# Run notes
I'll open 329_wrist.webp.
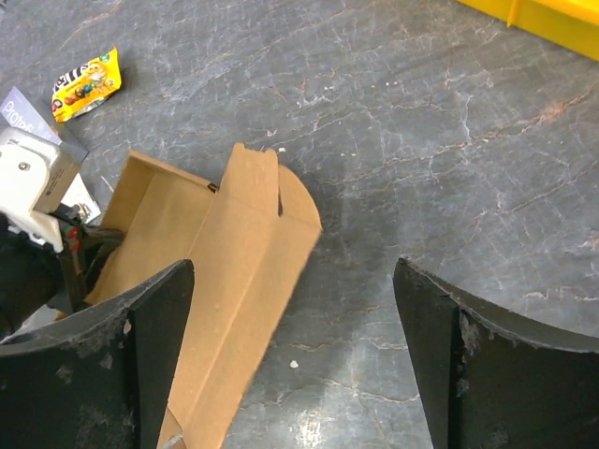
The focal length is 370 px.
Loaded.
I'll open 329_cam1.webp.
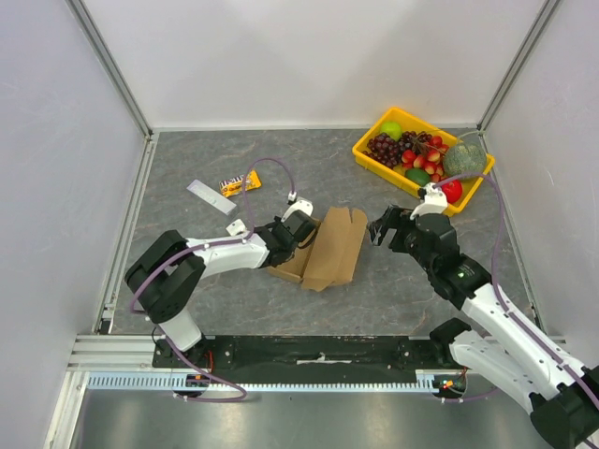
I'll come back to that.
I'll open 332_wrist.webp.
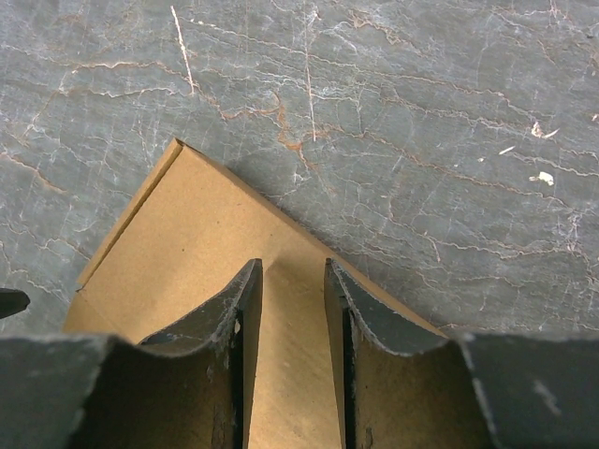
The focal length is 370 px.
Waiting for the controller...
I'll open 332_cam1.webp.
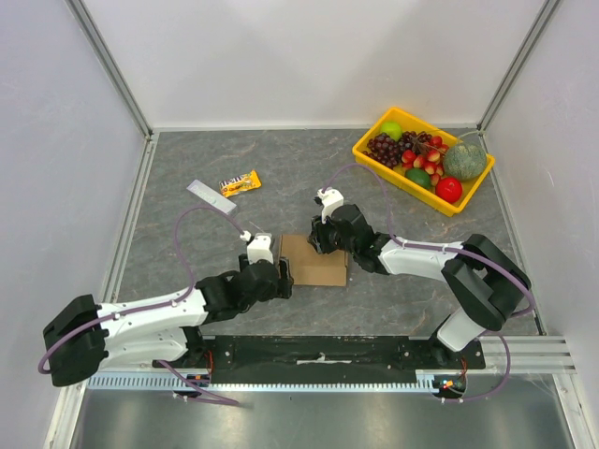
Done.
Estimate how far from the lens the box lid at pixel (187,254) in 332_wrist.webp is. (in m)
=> 0.172
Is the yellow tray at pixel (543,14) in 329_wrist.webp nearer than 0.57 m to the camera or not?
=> Yes.
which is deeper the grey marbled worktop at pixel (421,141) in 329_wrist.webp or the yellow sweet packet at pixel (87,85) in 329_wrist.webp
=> yellow sweet packet
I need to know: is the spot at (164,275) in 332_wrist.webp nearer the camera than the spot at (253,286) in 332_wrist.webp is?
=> No.
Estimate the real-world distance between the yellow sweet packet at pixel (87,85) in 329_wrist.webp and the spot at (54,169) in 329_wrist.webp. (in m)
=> 0.318
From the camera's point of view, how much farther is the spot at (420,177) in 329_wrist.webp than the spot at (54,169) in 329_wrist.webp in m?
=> 0.084
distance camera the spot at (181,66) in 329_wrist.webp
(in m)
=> 0.450
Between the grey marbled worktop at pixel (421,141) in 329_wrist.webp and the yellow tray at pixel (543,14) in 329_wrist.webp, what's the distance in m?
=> 0.121
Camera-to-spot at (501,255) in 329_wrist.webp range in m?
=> 0.274
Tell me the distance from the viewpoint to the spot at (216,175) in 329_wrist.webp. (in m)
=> 0.394
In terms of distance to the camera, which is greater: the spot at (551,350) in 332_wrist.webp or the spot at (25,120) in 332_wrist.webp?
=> spot at (25,120) in 332_wrist.webp
